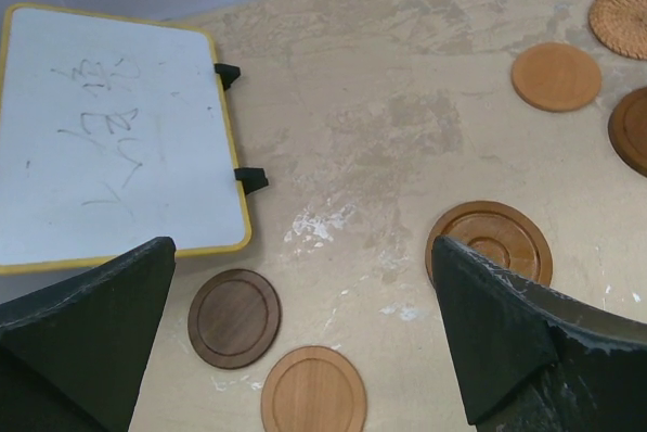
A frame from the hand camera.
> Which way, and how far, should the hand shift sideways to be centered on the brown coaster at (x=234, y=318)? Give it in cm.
Just about 7.6 centimeters to the left.
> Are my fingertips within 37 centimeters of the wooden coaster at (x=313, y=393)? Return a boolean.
True
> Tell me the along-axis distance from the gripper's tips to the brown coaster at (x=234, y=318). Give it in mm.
The brown coaster at (x=234, y=318) is 85 millimeters ahead.
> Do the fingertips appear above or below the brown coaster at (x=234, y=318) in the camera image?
In the camera image, the fingertips are above the brown coaster at (x=234, y=318).
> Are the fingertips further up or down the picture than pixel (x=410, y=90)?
In the picture, the fingertips appear further down.
